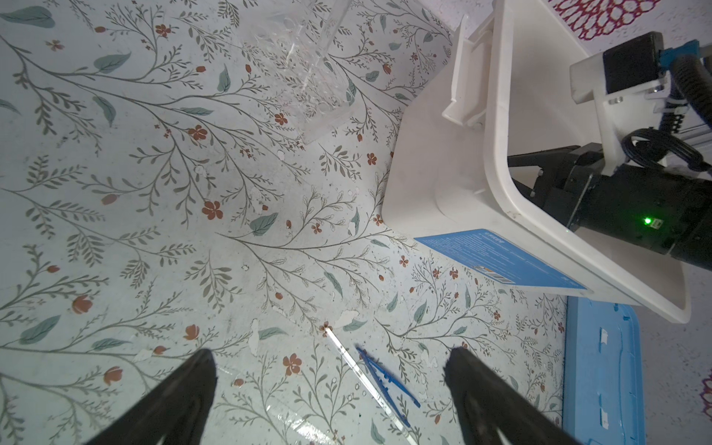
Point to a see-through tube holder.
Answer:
(308, 76)

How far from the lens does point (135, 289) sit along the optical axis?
0.685 feet

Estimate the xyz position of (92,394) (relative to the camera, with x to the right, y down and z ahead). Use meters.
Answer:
(-0.182, 0.123, 0.187)

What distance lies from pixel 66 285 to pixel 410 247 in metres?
0.344

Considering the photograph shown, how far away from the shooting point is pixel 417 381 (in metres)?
0.307

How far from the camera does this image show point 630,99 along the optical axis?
0.185 meters

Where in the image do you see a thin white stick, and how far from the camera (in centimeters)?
[357,370], 27.7 centimeters

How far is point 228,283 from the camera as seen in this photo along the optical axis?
239mm

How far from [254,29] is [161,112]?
0.493 feet

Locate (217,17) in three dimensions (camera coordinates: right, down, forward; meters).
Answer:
(-0.133, -0.217, 0.283)

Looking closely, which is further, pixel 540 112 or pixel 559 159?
pixel 540 112

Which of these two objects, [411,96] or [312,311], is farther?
[411,96]

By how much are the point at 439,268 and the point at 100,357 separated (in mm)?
372

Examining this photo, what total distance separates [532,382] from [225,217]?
1.684 feet

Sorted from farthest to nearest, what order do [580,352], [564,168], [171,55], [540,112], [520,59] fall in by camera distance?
[580,352]
[540,112]
[520,59]
[171,55]
[564,168]

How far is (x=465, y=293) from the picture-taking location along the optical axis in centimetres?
37.0

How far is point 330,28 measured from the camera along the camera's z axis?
0.352 m

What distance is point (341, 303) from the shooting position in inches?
11.17

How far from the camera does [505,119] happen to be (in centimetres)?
17.5
